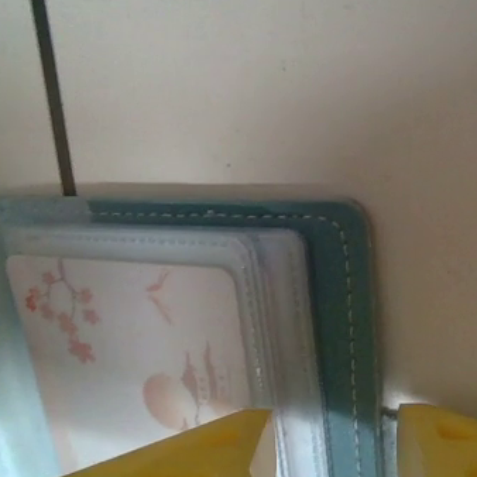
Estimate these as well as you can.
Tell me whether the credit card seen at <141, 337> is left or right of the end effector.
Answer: Pretty sure it's left.
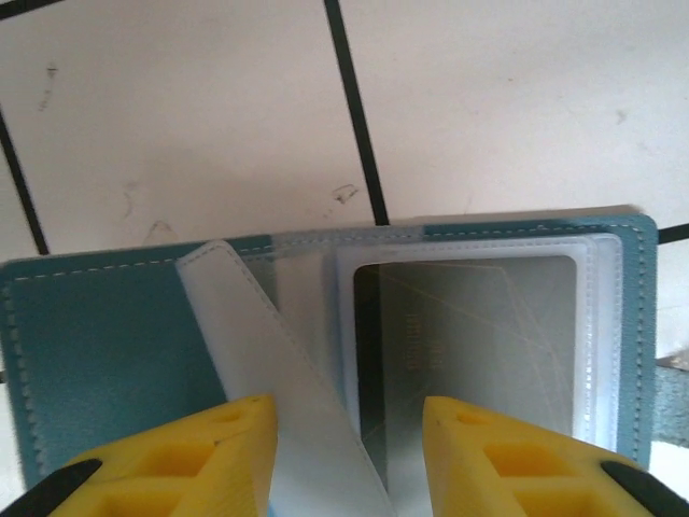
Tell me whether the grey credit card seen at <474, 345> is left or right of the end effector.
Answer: Pretty sure it's right.
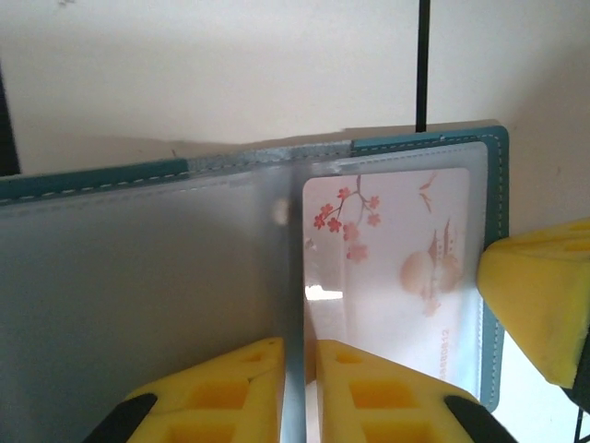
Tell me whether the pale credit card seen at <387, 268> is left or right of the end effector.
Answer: Pretty sure it's right.
